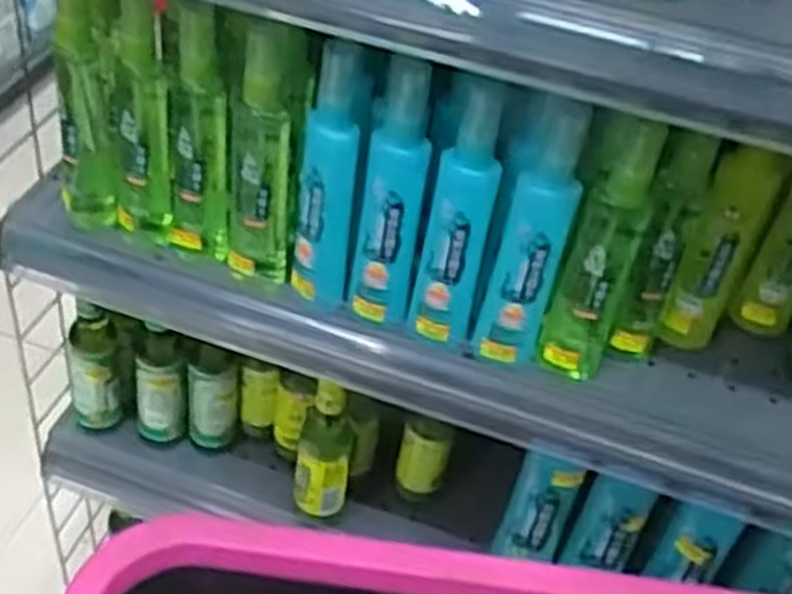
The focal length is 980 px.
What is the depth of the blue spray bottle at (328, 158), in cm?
56.6
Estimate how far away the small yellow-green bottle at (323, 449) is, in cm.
72.9
